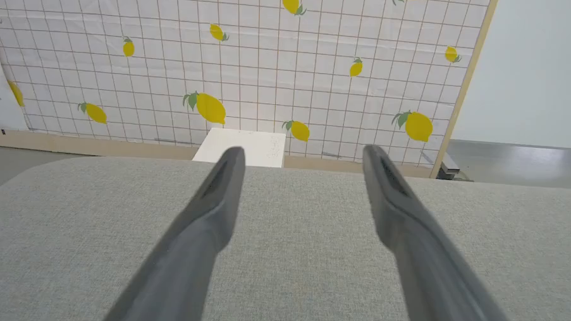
Q1. checking depth order, the lemon-patterned wall panel located at <242, 43> or the surface at <559, 130> nearer the camera?
A1. lemon-patterned wall panel located at <242, 43>

Q2. Please report how much more distance separates the camera from the surface at <339, 141> than from the surface at <260, 208>. Use centimeters. Number only.
A2. 59.1

Q3. For this image, determine the depth of the surface at <310, 174>. Use centimeters. Number only.
A3. 38.9

